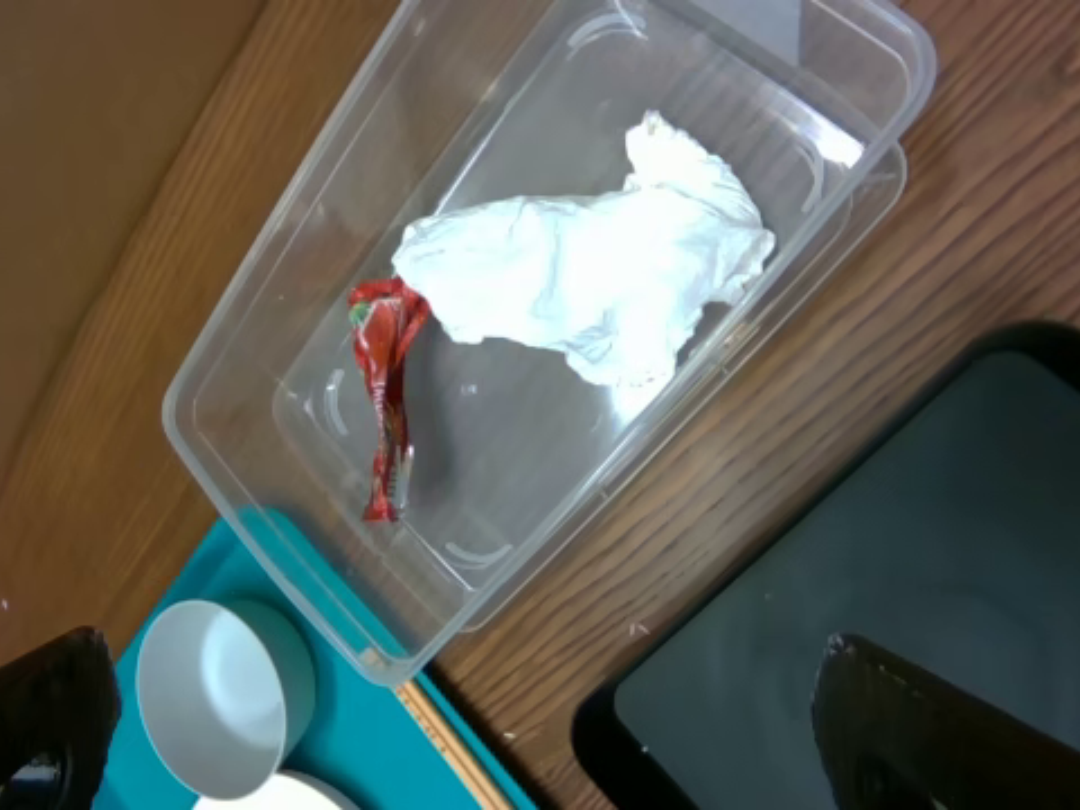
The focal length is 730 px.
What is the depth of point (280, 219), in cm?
32.7
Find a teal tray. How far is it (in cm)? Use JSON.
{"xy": [365, 750], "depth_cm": 44.4}
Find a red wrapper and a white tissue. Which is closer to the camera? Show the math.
Red wrapper: at (390, 313), depth ≈ 39.6 cm
White tissue: at (581, 277), depth ≈ 33.7 cm
Depths: 33.7 < 39.6
Closer: white tissue
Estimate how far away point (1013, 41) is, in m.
0.293
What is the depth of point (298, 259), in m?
0.356
